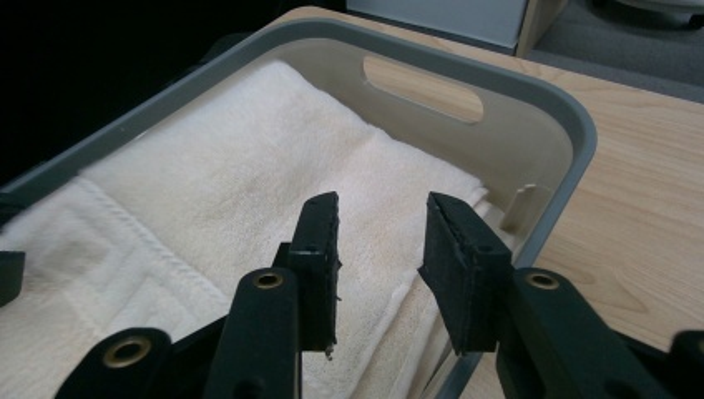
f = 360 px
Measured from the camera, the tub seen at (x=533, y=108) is 16.7 cm away.
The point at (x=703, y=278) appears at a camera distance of 18.8 cm.
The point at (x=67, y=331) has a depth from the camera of 13.1 cm.
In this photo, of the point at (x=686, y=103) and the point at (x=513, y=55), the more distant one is the point at (x=513, y=55).
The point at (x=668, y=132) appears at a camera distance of 25.3 cm.
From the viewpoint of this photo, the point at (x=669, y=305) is 18.1 cm away.
